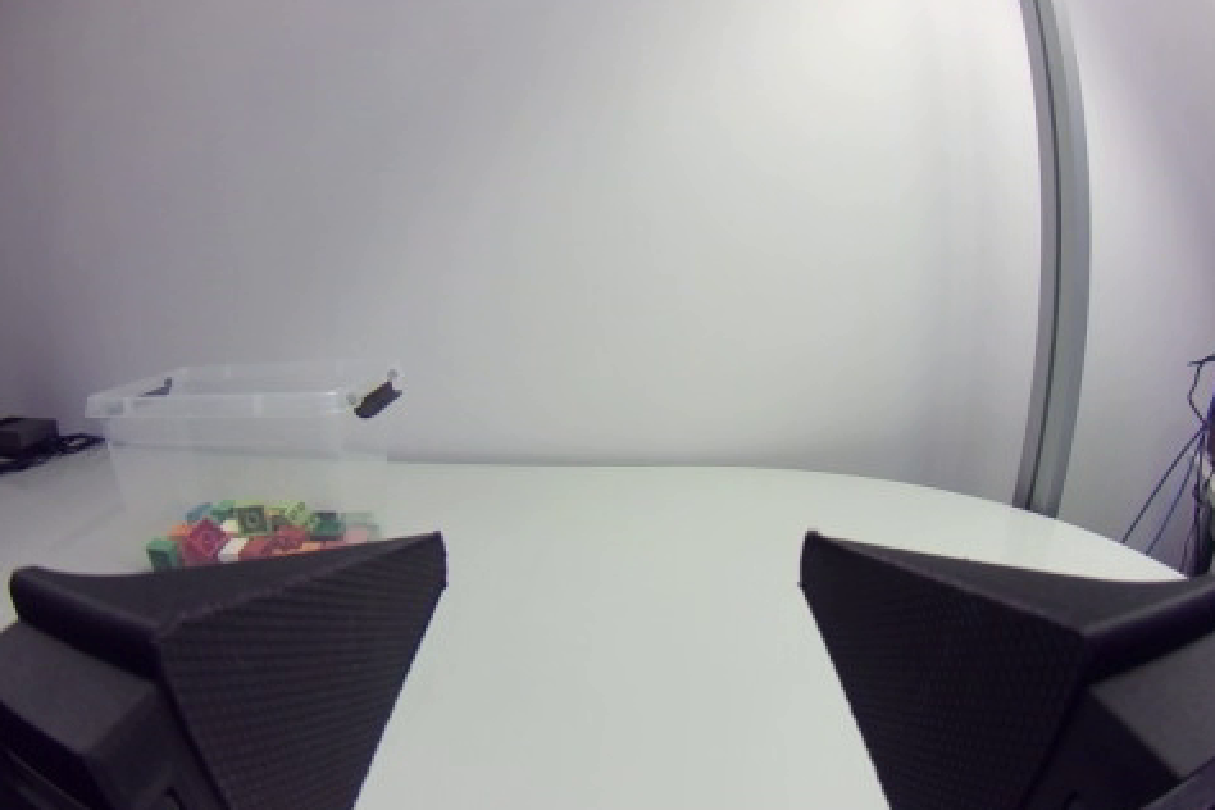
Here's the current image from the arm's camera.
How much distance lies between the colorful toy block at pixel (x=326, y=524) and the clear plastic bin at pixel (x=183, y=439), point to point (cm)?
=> 14.3 cm
